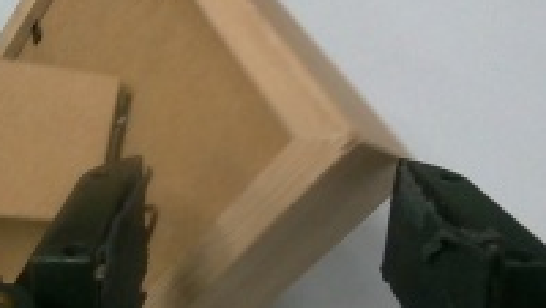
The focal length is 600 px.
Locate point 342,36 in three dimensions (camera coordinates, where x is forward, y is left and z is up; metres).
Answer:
(0.269, -0.030, 0.052)

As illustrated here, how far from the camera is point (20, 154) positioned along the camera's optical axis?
0.140 metres

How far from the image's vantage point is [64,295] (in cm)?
6.5

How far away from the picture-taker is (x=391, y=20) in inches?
10.81

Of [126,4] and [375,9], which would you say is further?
[375,9]

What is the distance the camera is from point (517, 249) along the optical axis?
0.071 metres

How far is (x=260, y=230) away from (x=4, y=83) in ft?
0.299

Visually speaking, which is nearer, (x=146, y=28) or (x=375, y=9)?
(x=146, y=28)

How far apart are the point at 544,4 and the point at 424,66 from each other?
2.65 inches

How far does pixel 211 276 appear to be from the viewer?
9.1cm

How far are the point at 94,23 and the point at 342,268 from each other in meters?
0.106

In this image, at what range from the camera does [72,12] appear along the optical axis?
17.4 cm

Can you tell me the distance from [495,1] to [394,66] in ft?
0.208

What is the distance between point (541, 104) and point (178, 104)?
0.151m

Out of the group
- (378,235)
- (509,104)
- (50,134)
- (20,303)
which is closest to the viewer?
(20,303)

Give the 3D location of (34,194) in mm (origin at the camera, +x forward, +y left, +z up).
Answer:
(139, 58, -10)

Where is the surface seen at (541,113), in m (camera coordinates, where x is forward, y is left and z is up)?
(0.229, -0.097, 0.015)

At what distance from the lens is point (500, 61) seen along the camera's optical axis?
25.0 centimetres

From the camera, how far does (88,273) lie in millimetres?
65

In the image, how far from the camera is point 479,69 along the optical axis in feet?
0.812

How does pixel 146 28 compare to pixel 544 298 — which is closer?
pixel 544 298

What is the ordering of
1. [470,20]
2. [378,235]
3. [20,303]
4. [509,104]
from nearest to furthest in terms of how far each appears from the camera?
[20,303]
[378,235]
[509,104]
[470,20]

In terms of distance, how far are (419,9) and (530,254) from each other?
226mm
